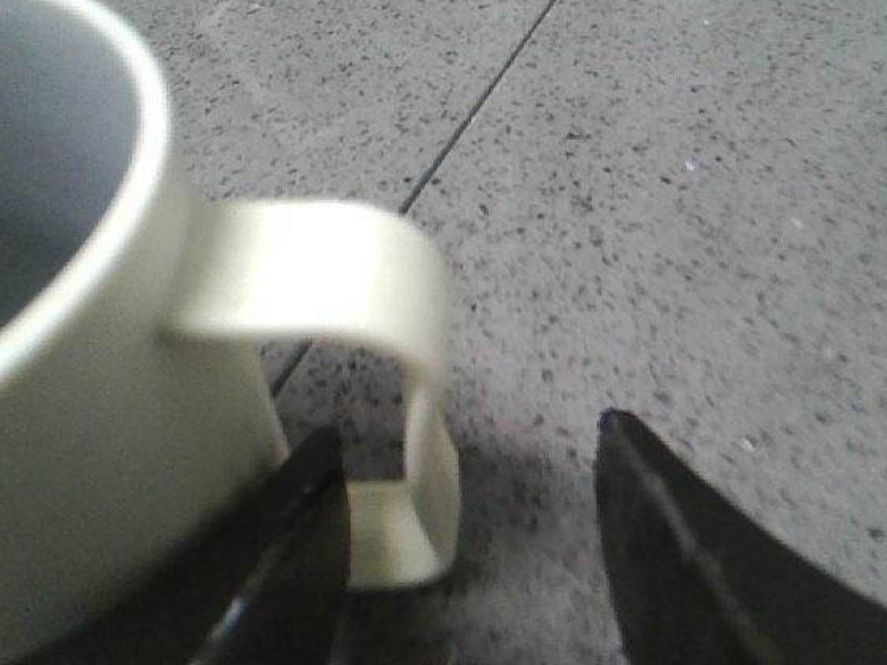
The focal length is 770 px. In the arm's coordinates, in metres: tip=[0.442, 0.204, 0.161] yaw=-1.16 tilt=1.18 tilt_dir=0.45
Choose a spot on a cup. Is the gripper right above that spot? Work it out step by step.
Cup: at (121, 295)
Where the gripper would land: (493, 549)
Offset right in the picture ≈ -0.019 m
Offset up in the picture ≈ -0.024 m, ignoring height (the point only appears above the landing spot because of the viewpoint)
Picture right, in the arm's axes = (cos(yaw), sin(yaw)) = (cos(-1.16), sin(-1.16)) = (0.399, -0.917)
Picture up, in the arm's axes = (-sin(yaw), cos(yaw)) = (0.917, 0.399)
Move = offset right · picture right + offset up · picture up = -0.019 · (0.399, -0.917) + (-0.024) · (0.917, 0.399) = (-0.030, 0.008) m
Goal = tip + move = (0.442, 0.204) + (-0.030, 0.008) = (0.412, 0.212) m
Length of the move = √((-0.030)² + 0.008²) = 0.031 m
Lined up (within 0.02 m)? 0.031 ≥ 0.02, so no
